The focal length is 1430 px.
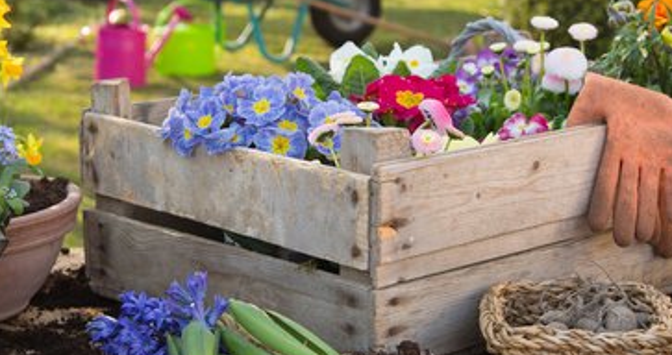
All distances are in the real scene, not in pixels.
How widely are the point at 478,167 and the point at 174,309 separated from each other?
2.21ft

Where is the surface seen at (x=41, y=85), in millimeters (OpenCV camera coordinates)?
(-1634, -509, 7932)

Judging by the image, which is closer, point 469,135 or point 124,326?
point 124,326

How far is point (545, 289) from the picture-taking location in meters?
2.88

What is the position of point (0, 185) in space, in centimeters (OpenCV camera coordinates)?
(-63, 2, 271)

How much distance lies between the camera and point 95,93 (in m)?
3.38

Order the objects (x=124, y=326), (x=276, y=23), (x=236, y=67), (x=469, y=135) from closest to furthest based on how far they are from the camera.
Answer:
(x=124, y=326), (x=469, y=135), (x=236, y=67), (x=276, y=23)

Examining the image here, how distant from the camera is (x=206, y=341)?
2.53m

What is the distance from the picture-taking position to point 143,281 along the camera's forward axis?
3.30 m

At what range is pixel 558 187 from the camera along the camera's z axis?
120 inches

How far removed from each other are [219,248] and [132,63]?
15.2 ft

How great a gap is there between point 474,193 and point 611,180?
1.23 ft

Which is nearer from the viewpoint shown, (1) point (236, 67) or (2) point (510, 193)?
(2) point (510, 193)

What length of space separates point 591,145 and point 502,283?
15.3 inches

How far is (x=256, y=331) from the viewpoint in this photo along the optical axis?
2.58 metres

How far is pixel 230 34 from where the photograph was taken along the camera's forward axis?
11.1 metres

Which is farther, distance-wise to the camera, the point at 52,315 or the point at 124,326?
the point at 52,315

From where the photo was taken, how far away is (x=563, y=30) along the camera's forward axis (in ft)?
28.3

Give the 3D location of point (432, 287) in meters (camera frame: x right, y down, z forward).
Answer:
(0.19, 0.22, 2.86)

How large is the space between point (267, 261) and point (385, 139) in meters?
0.43

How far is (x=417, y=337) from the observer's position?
9.37ft

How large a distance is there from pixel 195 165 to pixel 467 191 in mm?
616

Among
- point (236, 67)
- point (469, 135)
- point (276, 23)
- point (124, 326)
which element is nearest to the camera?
point (124, 326)
